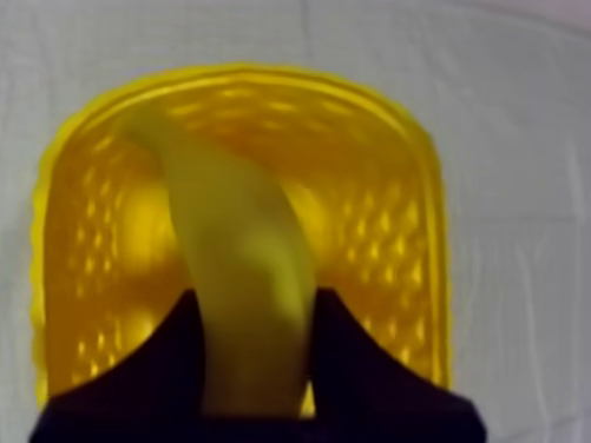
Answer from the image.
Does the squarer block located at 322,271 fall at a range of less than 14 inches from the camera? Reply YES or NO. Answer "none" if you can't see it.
none

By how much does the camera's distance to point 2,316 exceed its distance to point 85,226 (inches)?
roughly 1.8 inches

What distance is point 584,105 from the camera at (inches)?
roughly 14.4 inches

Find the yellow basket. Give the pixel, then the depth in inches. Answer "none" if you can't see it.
85,248, 8.0 inches

